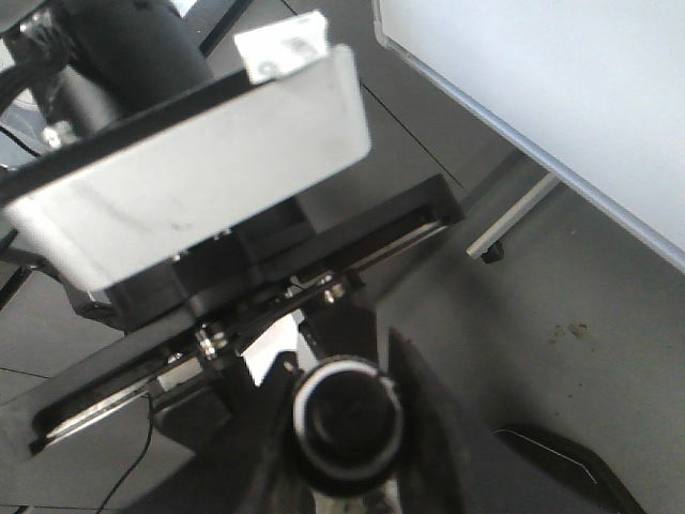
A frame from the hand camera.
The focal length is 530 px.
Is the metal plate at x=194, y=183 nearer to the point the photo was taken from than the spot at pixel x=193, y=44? Yes.
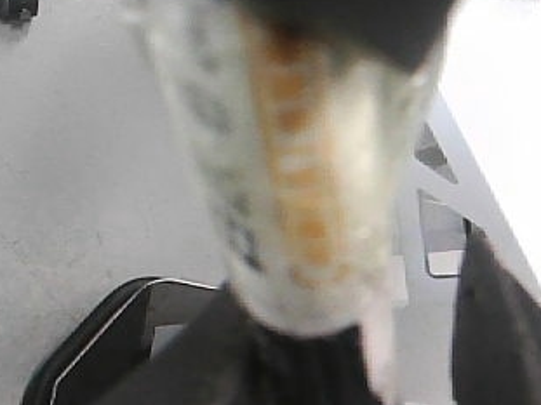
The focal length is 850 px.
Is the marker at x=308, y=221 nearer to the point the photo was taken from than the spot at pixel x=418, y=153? Yes.
